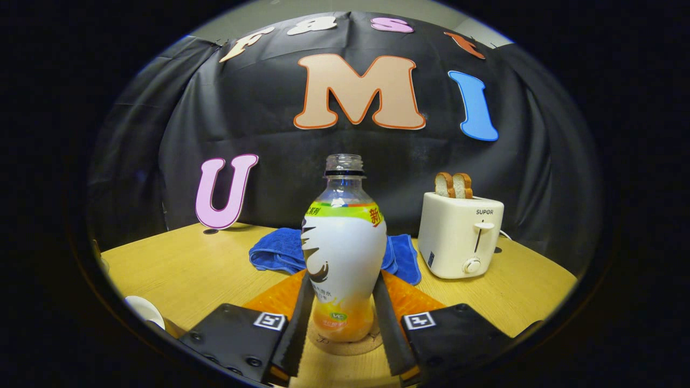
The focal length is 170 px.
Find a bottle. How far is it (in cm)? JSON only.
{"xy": [343, 224], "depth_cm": 9.6}
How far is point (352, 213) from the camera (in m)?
0.101
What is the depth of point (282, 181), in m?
0.503
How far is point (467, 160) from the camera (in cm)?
40.8
